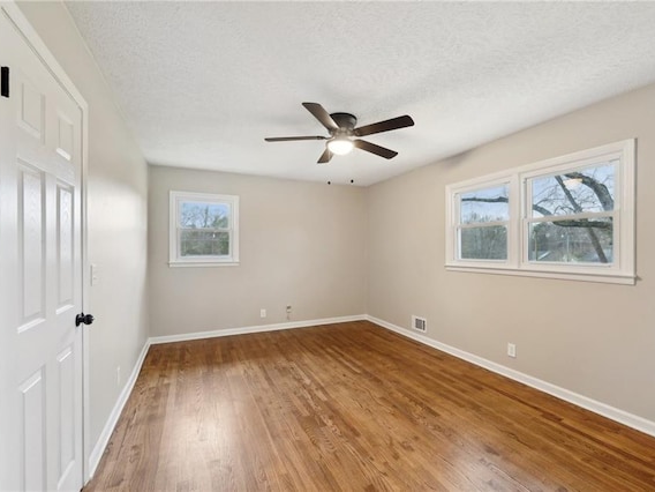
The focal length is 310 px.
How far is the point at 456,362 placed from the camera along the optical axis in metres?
3.59

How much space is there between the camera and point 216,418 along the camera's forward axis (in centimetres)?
243

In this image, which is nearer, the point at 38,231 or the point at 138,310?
the point at 38,231

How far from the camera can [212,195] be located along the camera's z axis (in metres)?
4.65

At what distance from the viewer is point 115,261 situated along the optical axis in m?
2.44

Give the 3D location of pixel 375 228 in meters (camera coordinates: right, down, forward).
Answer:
(0.86, -0.32, 5.51)

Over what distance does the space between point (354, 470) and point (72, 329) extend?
175 centimetres

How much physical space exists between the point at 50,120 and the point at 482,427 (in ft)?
10.4

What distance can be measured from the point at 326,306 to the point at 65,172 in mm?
4374

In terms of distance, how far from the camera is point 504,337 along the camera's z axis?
3217mm

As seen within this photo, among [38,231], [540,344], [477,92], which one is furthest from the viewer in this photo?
[540,344]

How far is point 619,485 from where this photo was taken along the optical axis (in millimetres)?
1715

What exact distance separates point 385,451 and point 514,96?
276 centimetres

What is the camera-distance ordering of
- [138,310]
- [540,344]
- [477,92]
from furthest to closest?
[138,310]
[540,344]
[477,92]

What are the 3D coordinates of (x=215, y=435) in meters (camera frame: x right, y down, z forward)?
(-0.80, 1.35, 2.21)

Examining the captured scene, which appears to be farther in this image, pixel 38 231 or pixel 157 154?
pixel 157 154

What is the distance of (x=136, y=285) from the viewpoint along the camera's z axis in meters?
3.30

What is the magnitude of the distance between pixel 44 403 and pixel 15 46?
1.40 metres

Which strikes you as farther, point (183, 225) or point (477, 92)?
point (183, 225)

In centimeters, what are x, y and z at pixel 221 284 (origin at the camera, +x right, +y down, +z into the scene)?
(-160, 58, 470)

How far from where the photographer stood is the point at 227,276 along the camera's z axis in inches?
187

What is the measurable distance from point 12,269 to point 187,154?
120 inches

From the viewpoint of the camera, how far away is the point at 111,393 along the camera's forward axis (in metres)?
2.29
